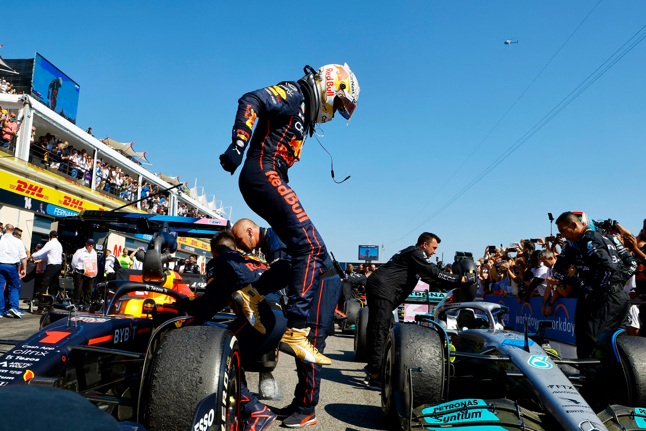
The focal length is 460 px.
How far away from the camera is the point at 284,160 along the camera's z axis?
2.89 metres

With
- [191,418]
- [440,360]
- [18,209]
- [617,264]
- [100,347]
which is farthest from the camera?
[18,209]

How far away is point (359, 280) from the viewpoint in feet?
34.7

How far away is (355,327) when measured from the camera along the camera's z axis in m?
7.03

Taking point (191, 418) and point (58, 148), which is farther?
point (58, 148)

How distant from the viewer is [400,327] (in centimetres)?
310

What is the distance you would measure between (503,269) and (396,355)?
7.64 m

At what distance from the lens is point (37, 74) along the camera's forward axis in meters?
22.6

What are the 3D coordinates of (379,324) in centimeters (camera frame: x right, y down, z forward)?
(59, 115, 483)

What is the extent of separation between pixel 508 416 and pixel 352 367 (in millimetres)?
3565

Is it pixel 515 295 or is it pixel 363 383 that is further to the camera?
pixel 515 295

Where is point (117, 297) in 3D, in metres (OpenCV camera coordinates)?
(-1.59, 0.64, 3.55)

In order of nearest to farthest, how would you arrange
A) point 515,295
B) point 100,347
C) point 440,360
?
1. point 100,347
2. point 440,360
3. point 515,295

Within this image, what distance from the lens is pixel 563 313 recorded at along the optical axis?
259 inches

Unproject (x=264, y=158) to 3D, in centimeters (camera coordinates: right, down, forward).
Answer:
(-35, -35, 280)

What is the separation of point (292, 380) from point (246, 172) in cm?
253

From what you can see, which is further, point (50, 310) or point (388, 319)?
point (388, 319)

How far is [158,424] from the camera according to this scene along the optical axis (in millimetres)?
1773

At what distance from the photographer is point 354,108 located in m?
3.23

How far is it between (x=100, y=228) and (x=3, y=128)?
33.9 feet

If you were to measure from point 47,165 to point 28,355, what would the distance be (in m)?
18.4

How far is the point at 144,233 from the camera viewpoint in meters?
6.42

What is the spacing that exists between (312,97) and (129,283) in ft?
6.51
